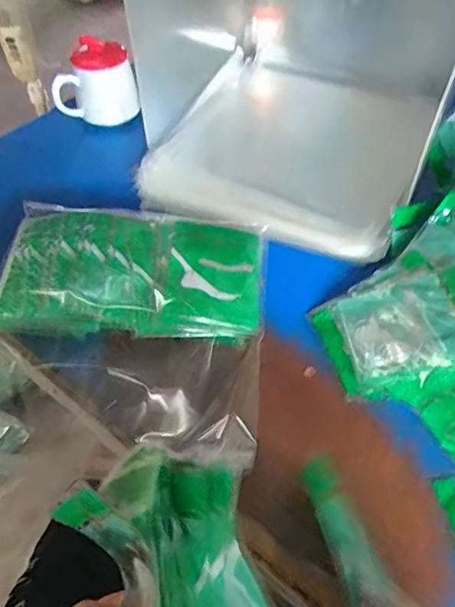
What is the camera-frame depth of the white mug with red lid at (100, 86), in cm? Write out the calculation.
Edges: (95, 37), (95, 125)
True span parallel to the image plane ≈ 12.6 cm
Span in the image = 125 − 37 = 88 px
Focal length ≈ 480 px
Depth = focal length × true span / span in the image = 480 × 12.6 / 88 = 68.7 cm
